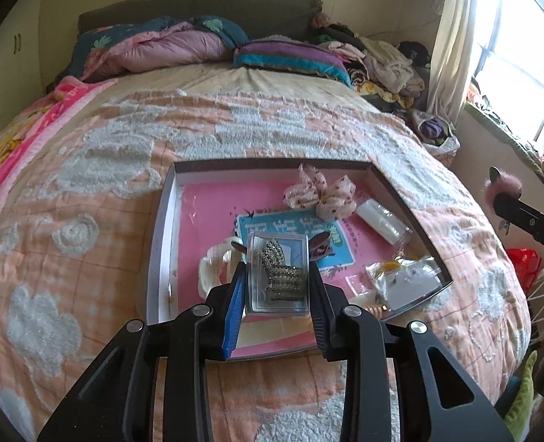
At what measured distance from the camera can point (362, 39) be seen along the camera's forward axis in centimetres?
128.5

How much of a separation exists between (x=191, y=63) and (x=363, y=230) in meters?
1.162

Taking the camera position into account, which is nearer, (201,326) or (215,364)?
(201,326)

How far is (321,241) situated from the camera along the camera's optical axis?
211 mm

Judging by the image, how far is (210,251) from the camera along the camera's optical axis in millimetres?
189

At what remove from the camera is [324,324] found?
0.075 m

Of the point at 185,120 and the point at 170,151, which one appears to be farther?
the point at 185,120

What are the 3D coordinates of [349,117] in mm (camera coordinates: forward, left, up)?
(572, -227, 302)

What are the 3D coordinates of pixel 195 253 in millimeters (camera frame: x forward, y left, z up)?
(217, 78, -34)

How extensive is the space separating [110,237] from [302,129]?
16.35 inches

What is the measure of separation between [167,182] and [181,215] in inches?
1.63

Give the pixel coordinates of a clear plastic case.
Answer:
(278,274)

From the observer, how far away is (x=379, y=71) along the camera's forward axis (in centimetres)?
120.2

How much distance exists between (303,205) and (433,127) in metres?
1.471

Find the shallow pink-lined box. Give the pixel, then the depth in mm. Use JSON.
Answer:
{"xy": [165, 231], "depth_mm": 212}

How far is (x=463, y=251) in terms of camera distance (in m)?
0.271

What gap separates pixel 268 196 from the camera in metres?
0.285

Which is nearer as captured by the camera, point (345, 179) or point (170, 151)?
point (345, 179)

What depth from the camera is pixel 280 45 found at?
2.773ft
